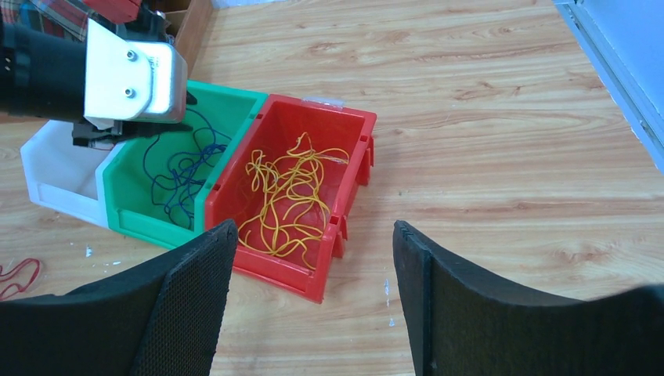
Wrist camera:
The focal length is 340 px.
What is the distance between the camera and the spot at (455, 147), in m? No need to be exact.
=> 0.39 m.
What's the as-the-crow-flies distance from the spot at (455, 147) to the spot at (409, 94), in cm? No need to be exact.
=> 10 cm.
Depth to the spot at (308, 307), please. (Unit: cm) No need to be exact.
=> 32 cm.
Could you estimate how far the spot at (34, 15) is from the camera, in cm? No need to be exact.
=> 40 cm.
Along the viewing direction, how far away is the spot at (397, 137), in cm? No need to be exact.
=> 41 cm.
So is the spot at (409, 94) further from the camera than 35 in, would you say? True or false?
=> False.
